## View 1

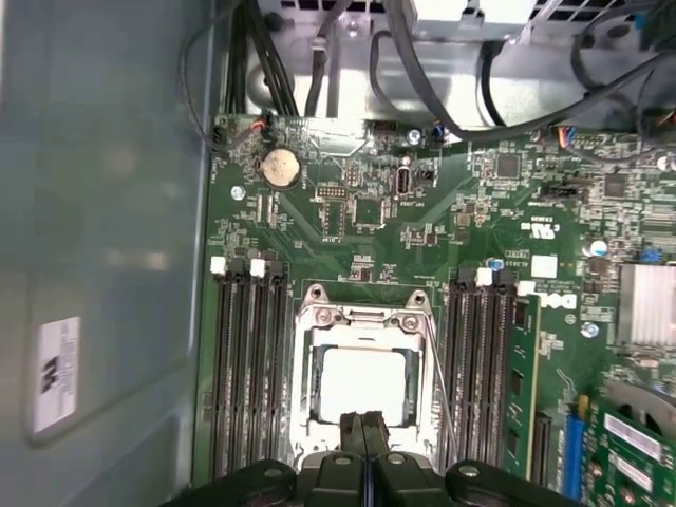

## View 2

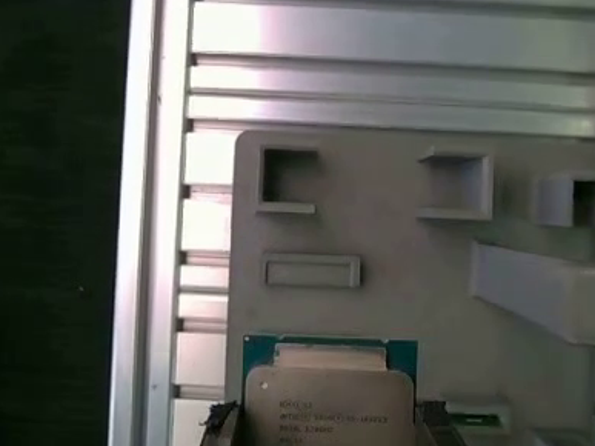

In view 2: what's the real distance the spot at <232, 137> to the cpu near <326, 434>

24.0 centimeters

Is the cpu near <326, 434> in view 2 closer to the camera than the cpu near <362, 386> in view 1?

yes

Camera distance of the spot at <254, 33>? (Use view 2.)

36.3 centimeters

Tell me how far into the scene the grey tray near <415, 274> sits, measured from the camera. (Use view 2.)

36.2 centimeters

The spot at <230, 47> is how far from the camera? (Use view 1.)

24.6 centimeters

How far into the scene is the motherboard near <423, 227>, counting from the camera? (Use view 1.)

22.7 centimeters

